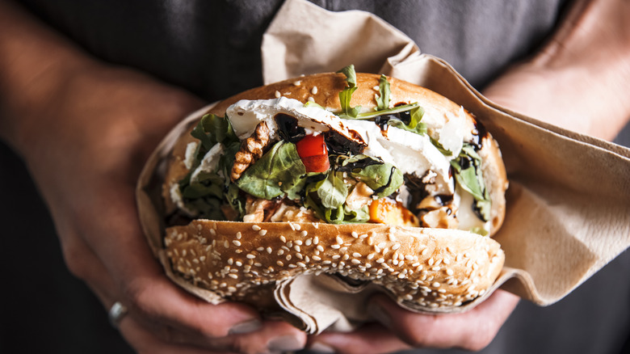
Of the spot at (150,286) and the bagel sandwich at (337,191), which sits deeper in the scene? Tell me briefly.
Answer: The farther one is the spot at (150,286).
Report the point-to-point distance between the bagel sandwich at (337,191) and the sesame seed bun at (342,245). (in centimetres) Roughly is fine. Tell me briefly.
Answer: About 2 centimeters, straight-line.
Now find how far the white cream cheese at (375,141) is from the walnut half at (250,150). (in centimetres) Roughly is fine. Tell me briefly.
Answer: roughly 4 centimeters
